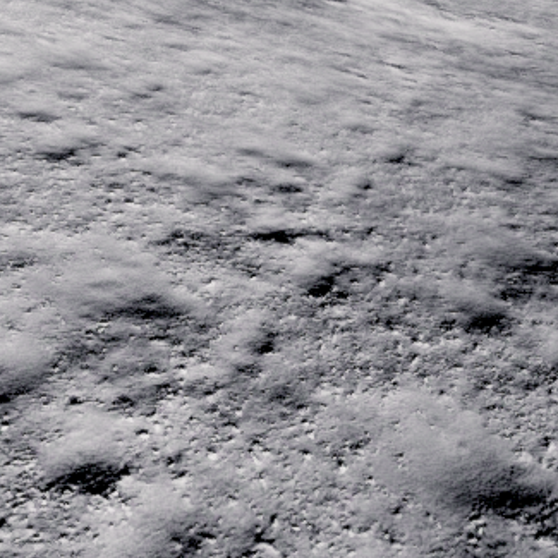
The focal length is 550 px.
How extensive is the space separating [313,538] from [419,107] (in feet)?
32.5

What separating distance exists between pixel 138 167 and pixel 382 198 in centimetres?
390

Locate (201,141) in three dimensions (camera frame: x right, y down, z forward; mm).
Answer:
(-1281, -2244, 8863)

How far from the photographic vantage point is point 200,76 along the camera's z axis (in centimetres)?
1049

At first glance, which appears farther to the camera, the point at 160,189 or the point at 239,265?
the point at 160,189

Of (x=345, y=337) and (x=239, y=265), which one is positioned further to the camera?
(x=239, y=265)

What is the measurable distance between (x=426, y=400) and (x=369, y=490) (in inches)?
53.4

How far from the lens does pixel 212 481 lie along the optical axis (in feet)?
16.0

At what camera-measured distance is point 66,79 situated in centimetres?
913

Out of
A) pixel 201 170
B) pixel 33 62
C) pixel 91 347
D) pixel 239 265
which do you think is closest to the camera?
pixel 91 347

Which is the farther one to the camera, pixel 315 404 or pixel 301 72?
pixel 301 72

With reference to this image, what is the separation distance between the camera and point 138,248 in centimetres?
674

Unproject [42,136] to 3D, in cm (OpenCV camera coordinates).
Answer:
(-348, -209, 784)

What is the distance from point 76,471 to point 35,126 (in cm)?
549

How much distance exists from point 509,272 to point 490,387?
242cm

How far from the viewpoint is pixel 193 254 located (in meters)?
6.92

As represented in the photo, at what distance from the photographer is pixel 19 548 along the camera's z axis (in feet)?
13.5

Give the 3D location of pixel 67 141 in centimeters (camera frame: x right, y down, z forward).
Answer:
(-313, -203, 791)

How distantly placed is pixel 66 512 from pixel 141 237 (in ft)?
11.4

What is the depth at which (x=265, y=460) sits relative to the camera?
5.13 metres

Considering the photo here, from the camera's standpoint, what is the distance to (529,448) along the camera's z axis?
19.4 ft

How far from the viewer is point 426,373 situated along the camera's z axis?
20.9ft

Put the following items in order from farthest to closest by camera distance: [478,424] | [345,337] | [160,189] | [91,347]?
[160,189]
[345,337]
[478,424]
[91,347]
